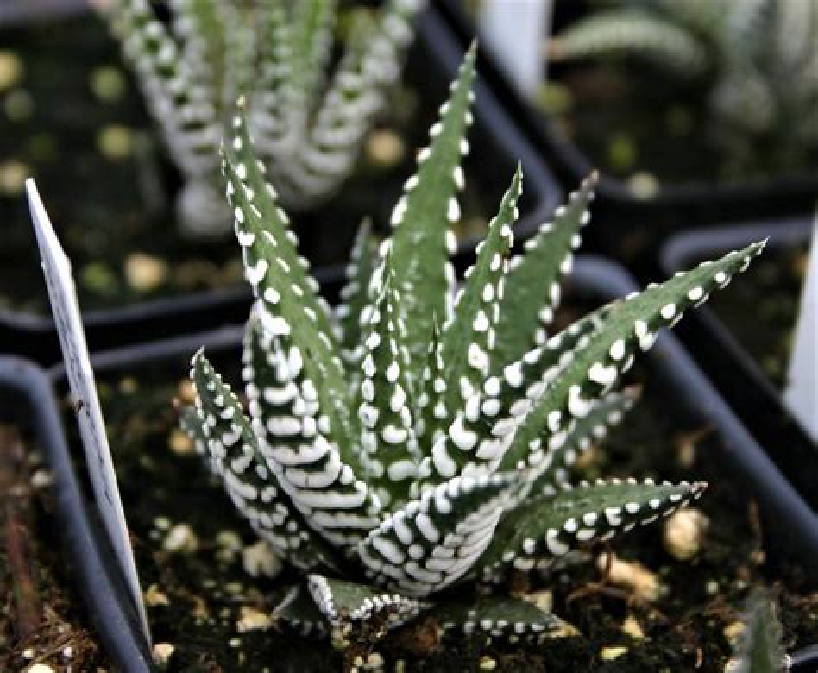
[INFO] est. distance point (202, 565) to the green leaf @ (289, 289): 5 centimeters
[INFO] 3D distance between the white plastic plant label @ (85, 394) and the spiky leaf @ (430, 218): 6 centimeters
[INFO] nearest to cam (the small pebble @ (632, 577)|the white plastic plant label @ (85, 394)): The white plastic plant label
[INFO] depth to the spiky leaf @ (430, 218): 28 centimeters
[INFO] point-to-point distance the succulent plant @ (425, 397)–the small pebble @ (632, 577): 4 centimeters
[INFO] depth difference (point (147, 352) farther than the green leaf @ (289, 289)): 5 centimeters
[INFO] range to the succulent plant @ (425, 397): 26 centimeters
